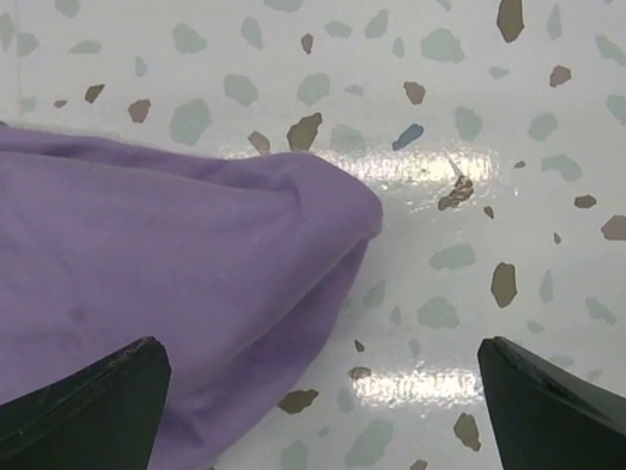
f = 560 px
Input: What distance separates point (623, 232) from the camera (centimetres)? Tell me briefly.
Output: From the lens, point (623, 232) is about 25.4 centimetres away.
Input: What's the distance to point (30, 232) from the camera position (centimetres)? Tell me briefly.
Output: Point (30, 232) appears at a camera distance of 20.5 centimetres.
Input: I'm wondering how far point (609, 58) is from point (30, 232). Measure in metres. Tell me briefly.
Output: Point (30, 232) and point (609, 58) sit about 0.256 metres from each other.
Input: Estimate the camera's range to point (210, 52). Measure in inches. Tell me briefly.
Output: Point (210, 52) has a depth from the camera of 9.8 inches.
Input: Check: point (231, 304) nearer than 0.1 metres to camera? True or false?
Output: false
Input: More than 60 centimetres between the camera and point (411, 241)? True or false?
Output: false
